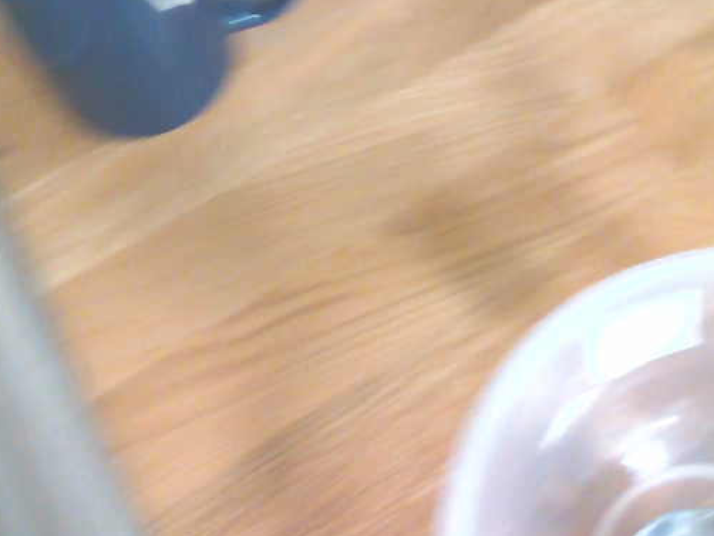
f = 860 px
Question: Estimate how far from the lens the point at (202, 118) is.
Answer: approximately 36.0 centimetres

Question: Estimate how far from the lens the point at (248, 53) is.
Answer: approximately 36.9 centimetres

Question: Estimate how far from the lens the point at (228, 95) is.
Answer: approximately 36.3 centimetres

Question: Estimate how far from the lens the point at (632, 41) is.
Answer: approximately 35.0 centimetres

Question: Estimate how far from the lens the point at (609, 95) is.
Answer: approximately 34.1 centimetres

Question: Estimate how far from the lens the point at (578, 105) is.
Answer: approximately 34.1 centimetres

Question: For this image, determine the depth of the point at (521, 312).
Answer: approximately 31.1 centimetres

